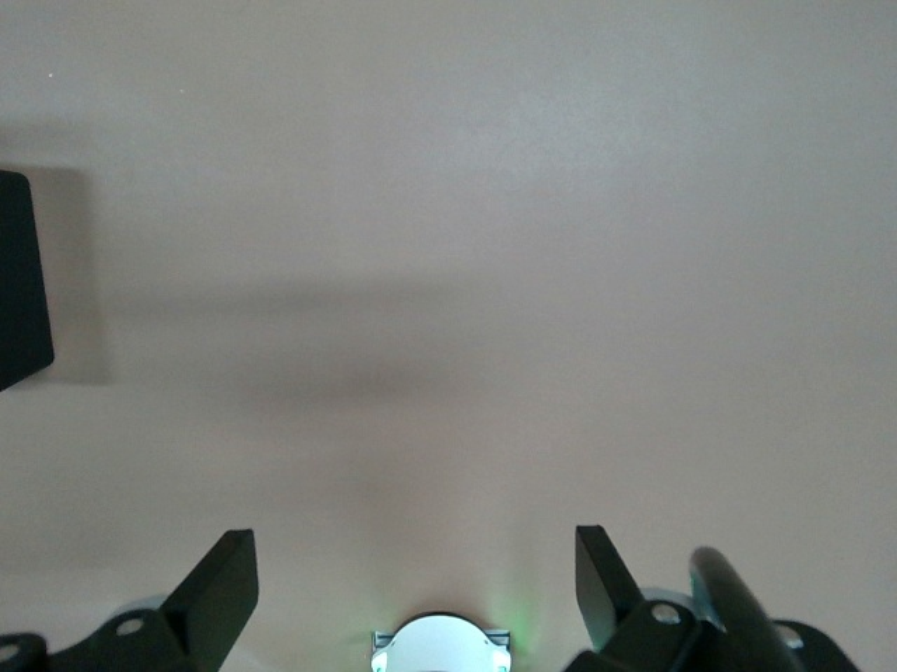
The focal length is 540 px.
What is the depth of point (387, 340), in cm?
63.3
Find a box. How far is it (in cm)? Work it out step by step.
Position in the image: (21, 280)
Edge pixels: (27, 178), (27, 377)
Size in the image = 377 - 178 = 199 px
Actual size ≈ 21.7 cm
Depth = focal length × actual size / size in the image = 540 × 21.7 / 199 = 58.9 cm
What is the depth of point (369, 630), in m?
0.74
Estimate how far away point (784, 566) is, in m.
0.69
